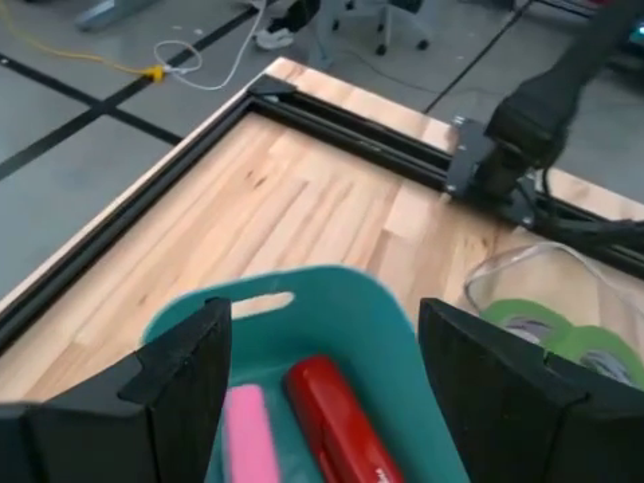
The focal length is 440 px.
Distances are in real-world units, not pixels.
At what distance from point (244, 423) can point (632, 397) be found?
256 millimetres

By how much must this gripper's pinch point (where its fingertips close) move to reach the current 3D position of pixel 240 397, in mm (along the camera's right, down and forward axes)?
(-57, 85, 179)

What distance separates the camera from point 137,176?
165.2cm

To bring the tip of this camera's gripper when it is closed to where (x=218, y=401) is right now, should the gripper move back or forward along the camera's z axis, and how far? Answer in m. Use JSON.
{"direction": "back", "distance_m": 0.019}

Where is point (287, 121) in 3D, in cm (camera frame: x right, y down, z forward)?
(-5.2, -17.8, 64.4)

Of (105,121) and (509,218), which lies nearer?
(509,218)

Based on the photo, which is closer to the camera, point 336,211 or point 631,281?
point 336,211

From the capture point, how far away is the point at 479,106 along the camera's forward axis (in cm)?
268.7

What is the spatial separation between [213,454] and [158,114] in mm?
1897

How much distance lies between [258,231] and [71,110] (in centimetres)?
176.3

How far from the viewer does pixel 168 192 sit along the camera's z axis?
1.657ft

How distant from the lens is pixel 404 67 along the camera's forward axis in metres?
2.817

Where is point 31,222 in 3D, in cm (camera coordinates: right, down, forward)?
(-99.0, -6.7, 140.0)

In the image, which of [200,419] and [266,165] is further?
[266,165]

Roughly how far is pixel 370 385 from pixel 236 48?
2.527 m

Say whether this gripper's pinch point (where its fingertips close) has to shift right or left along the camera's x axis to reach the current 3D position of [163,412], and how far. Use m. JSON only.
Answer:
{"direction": "left", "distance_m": 0.025}

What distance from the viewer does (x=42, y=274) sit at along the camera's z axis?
0.384 metres

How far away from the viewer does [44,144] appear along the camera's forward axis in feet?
5.416

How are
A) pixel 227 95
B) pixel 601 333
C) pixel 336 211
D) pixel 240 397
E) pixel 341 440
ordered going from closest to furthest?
pixel 240 397
pixel 341 440
pixel 601 333
pixel 336 211
pixel 227 95

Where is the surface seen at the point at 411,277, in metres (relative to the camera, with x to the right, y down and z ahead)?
(0.102, 0.041, 0.511)

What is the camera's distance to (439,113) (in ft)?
8.312

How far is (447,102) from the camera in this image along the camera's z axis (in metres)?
2.636

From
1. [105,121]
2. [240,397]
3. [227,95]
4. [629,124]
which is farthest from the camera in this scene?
[629,124]

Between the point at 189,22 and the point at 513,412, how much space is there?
2994 millimetres

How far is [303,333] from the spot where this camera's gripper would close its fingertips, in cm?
27.0

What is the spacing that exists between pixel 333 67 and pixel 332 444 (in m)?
2.576

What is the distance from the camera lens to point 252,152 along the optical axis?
0.590m
